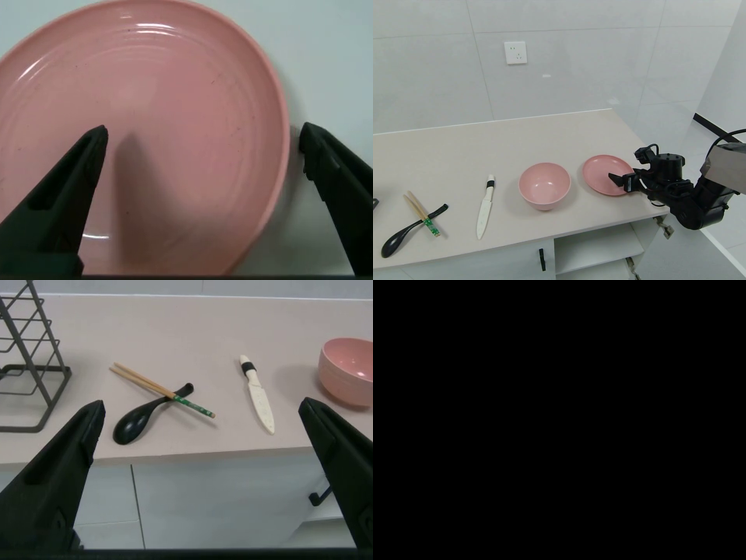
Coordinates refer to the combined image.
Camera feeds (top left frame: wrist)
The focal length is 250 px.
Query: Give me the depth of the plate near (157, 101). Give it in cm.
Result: ~13.5 cm.
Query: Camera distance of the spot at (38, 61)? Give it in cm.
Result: ~14.5 cm.
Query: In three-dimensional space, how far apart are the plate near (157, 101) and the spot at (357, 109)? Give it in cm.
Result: ~9.4 cm.
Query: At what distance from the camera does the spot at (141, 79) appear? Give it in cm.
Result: ~13.9 cm.
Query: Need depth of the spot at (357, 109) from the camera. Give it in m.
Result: ~0.110 m.
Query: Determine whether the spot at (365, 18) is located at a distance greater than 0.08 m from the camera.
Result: Yes.
